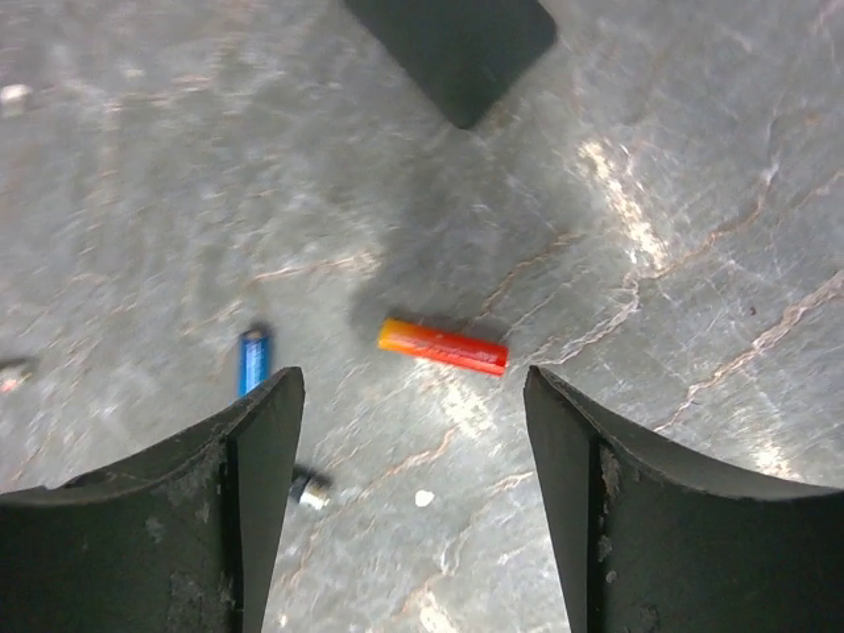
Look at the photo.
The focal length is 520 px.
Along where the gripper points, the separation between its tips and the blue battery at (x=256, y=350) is 25 mm.
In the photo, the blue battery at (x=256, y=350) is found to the left of the gripper.
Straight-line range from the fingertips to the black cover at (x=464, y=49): 95 mm.
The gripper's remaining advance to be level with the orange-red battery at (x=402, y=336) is 22 mm.
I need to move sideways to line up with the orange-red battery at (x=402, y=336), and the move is 3 mm left.
